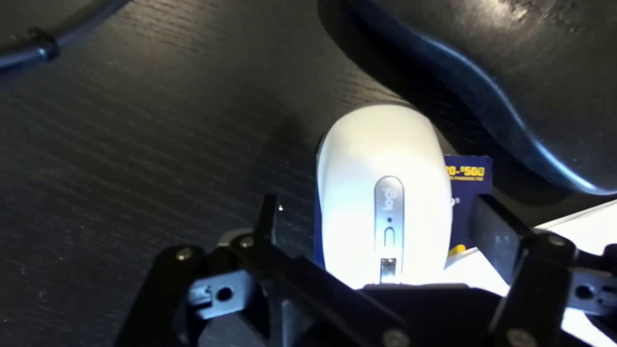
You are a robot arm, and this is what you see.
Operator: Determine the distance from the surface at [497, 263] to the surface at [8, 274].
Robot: It's about 24.9 cm.
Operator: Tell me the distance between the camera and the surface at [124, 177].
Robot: Its depth is about 19.5 cm.
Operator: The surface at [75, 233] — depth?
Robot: Depth: 19.6 cm.
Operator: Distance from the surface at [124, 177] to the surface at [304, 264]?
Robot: It comes to 14.3 cm.
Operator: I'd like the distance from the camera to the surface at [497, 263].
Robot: I'd estimate 13.8 cm.
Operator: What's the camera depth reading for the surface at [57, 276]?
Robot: Approximately 19.7 cm.
